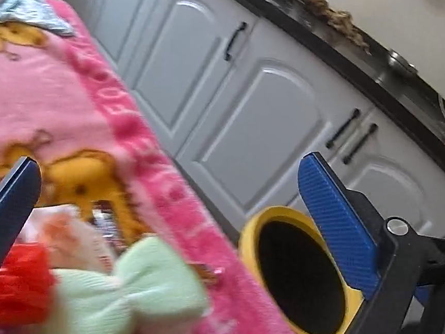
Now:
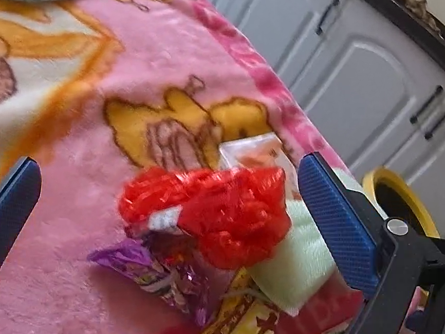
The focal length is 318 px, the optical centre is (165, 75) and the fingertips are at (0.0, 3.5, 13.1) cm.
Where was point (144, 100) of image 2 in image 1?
out of view
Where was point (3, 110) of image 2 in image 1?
out of view
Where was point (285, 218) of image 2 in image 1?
[48, 292]
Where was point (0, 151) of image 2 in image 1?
out of view
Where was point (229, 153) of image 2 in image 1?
[37, 217]
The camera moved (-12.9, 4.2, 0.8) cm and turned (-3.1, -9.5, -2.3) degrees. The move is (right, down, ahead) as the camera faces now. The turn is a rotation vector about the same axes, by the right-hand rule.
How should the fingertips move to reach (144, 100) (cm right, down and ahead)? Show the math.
In image 1: out of view, so can't triangulate
Estimated depth ≈ 32.6 cm
Right of the camera = (x − centre x) × depth / focal length = (144 − 165) × 32.6 / 318 = -2.2 cm
Down from the camera = (y − centre y) × depth / focal length = (100 − 75) × 32.6 / 318 = 2.6 cm
From the fingertips = (right, down, depth) − fingertips = (-2.2, 2.6, 32.6) − (0.0, 3.5, 13.1) = (-2.2, -0.9, 19.5) cm
Would closing now pinch that exact spot? no
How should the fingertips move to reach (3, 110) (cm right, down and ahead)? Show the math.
In image 1: out of view, so can't triangulate
Estimated depth ≈ 23.9 cm
Right of the camera ≈ -13.5 cm
Down from the camera ≈ 2.9 cm
From the fingertips = (right, down, depth) − fingertips = (-13.5, 2.9, 23.9) − (0.0, 3.5, 13.1) = (-13.5, -0.6, 10.8) cm
Would closing now pinch that exact spot? no
